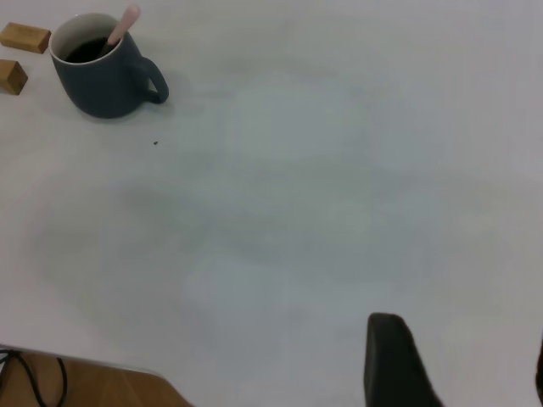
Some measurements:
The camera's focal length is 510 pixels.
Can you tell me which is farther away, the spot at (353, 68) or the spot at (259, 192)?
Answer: spot at (353, 68)
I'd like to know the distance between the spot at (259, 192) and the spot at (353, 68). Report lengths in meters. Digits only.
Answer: 0.213
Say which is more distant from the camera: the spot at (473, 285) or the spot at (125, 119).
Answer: spot at (125, 119)
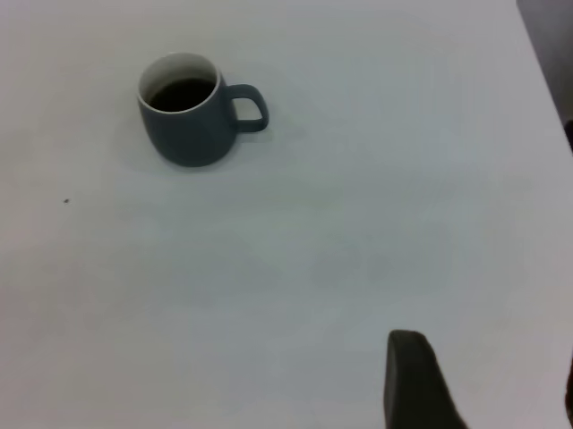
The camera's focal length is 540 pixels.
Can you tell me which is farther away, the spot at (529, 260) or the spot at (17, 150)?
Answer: spot at (17, 150)
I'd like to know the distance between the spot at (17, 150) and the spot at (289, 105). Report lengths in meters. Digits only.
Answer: 0.307
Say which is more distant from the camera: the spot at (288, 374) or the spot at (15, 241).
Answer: spot at (15, 241)
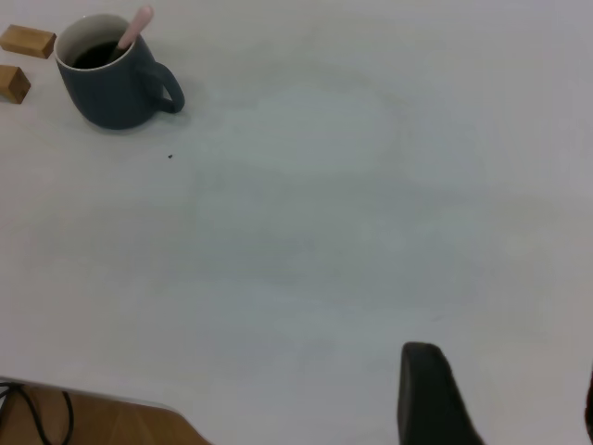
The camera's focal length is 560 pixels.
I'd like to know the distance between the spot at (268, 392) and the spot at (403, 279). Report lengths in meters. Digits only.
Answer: 0.157
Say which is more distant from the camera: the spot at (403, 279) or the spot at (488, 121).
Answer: spot at (488, 121)
